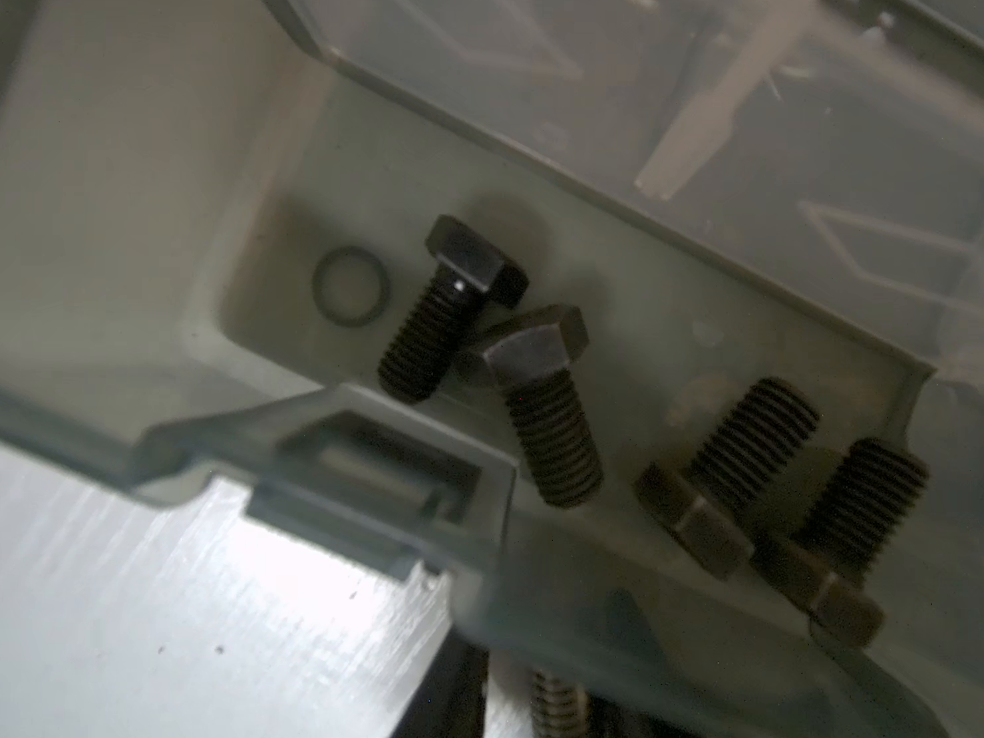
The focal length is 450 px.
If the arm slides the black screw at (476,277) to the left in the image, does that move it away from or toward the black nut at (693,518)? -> away from
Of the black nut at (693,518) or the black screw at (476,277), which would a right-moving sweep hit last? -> the black nut
